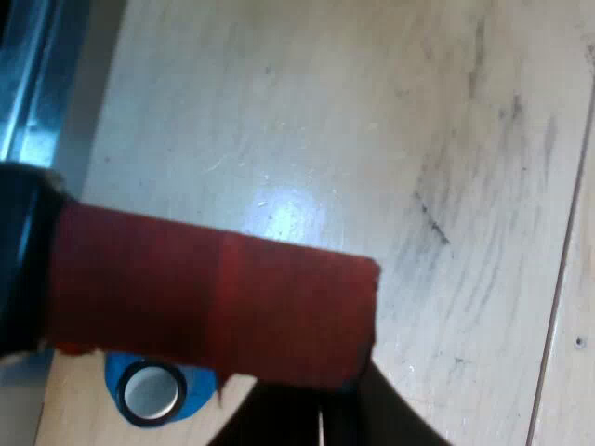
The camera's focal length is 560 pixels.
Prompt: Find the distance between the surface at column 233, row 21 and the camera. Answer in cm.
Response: It's 28.0 centimeters away.

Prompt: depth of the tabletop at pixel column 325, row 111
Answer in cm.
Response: Approximately 28.5 centimeters.

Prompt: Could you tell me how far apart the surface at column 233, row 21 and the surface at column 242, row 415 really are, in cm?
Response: ~24.0 centimeters

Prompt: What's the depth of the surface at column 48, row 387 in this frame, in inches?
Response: The depth is 9.9 inches.

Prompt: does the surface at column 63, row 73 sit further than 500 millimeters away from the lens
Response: no

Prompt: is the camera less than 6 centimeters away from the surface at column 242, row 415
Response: no

